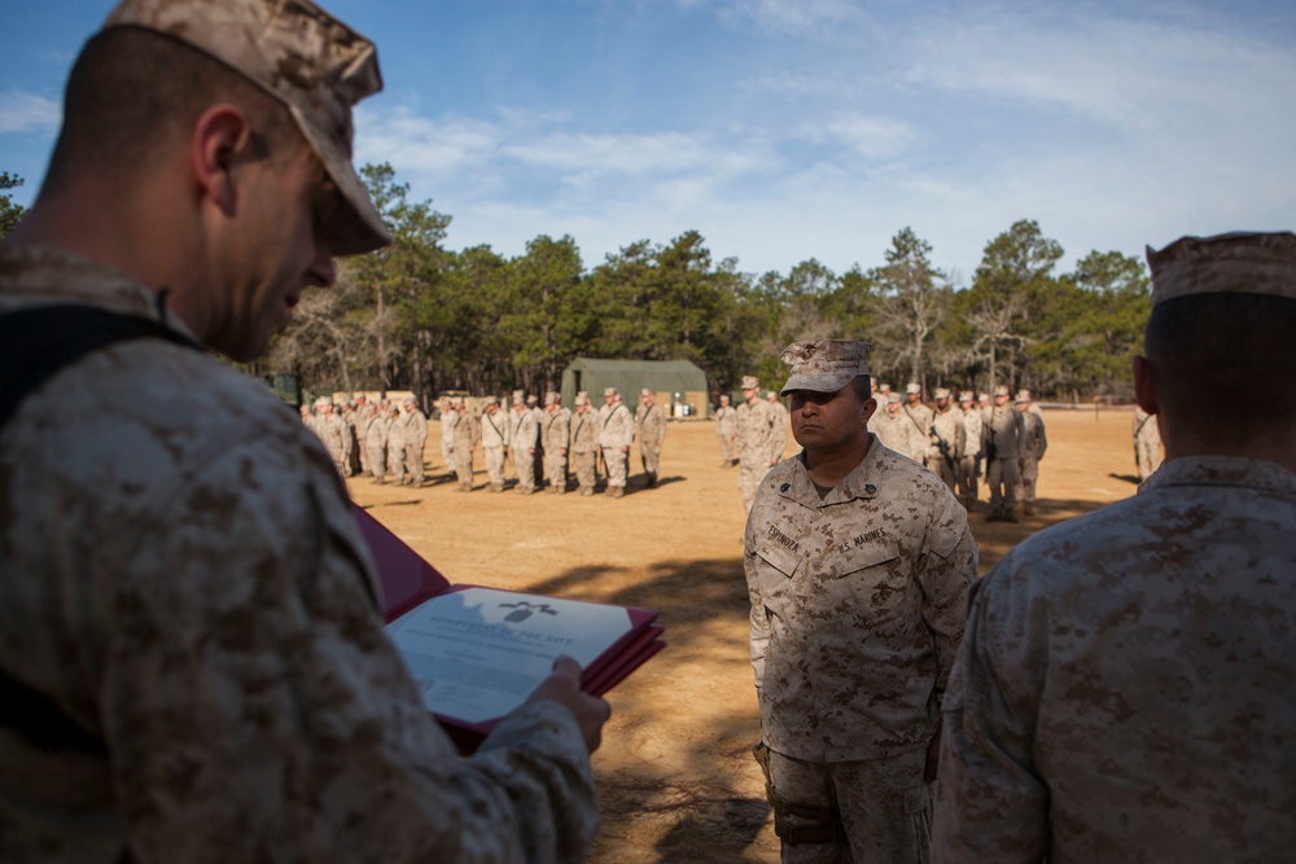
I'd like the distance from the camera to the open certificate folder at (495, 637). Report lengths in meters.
1.34 m
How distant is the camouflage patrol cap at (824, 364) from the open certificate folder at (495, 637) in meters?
1.27 m
